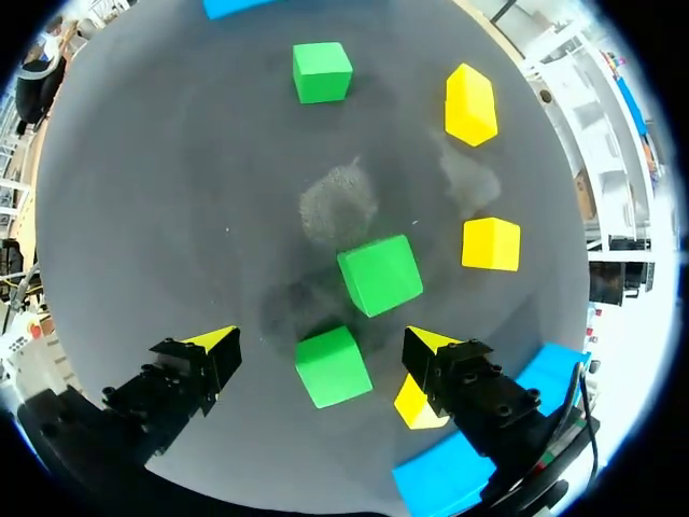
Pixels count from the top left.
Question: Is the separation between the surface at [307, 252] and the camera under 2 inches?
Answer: Nope

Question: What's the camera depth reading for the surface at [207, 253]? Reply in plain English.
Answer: The image puts the surface at [207, 253] at a depth of 4.5 inches.

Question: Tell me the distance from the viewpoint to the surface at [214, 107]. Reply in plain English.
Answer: Judging by eye, the surface at [214, 107] is 4.4 inches from the camera.

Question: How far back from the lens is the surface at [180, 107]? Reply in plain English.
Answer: The camera depth at the surface at [180, 107] is 4.3 inches.

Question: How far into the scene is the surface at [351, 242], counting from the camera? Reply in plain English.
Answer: The surface at [351, 242] sits 4.8 inches from the camera.

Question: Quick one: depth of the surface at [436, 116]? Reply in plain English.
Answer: The surface at [436, 116] has a depth from the camera of 5.0 inches.

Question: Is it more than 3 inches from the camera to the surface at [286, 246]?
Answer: Yep

